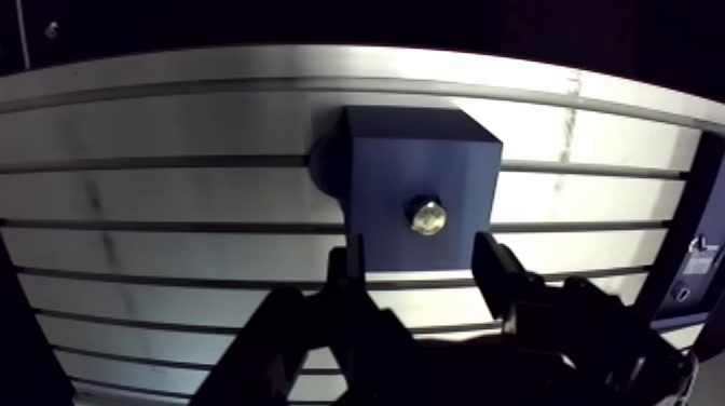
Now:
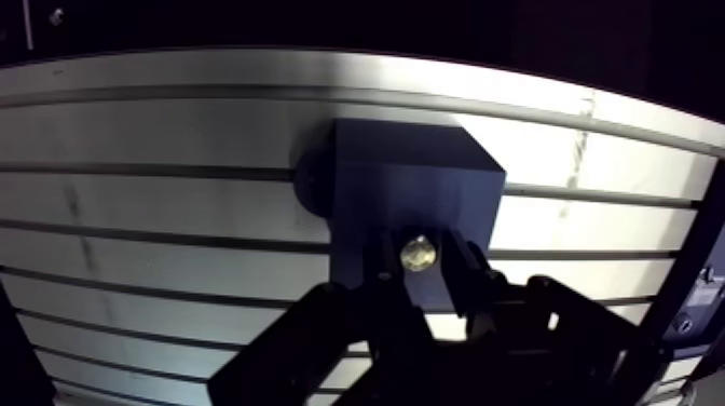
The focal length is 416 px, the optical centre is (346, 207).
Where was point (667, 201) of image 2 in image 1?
[656, 173]
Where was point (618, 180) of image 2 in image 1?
[608, 154]
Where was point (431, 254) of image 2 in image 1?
[440, 219]
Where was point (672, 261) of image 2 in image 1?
[665, 231]
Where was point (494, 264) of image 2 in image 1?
[497, 237]
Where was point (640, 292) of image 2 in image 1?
[637, 261]
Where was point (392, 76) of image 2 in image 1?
[392, 65]
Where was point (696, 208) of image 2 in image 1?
[684, 179]
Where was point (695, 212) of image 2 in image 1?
[683, 182]
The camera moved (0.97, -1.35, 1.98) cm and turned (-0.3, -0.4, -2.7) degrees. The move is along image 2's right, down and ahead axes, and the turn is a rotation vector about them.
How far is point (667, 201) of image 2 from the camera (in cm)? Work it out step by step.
Match in image 1: (656, 173)
Lens distortion: too large to triangulate
Depth by eye ≈ 26.5 cm
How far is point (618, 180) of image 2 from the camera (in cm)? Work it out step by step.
Match in image 1: (608, 154)
Lens distortion: too large to triangulate
Depth by eye ≈ 24.9 cm
